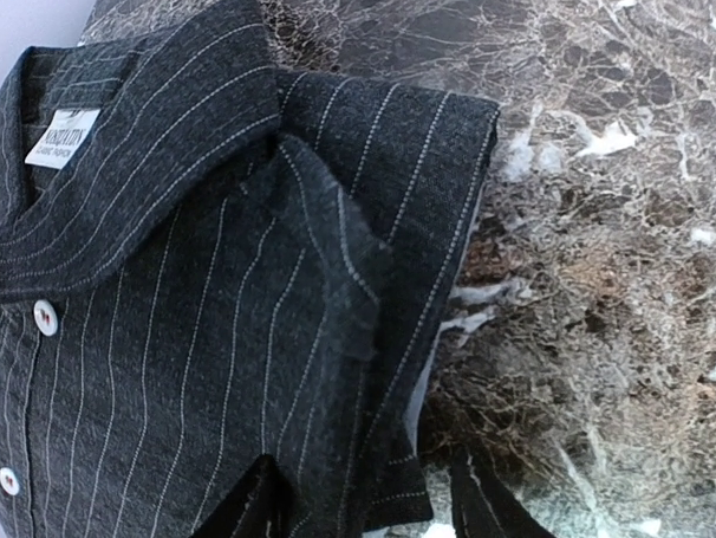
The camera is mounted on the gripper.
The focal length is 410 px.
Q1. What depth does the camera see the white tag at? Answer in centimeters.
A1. Around 11.3 cm

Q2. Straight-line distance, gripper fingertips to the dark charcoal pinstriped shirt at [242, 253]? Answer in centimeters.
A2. Around 6.3 cm

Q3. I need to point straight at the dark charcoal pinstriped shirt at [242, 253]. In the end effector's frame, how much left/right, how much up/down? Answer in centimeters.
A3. Left: 3.1 cm, up: 4.7 cm

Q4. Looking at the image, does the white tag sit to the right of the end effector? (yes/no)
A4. No

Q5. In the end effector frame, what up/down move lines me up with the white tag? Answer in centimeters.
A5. Up: 8.2 cm

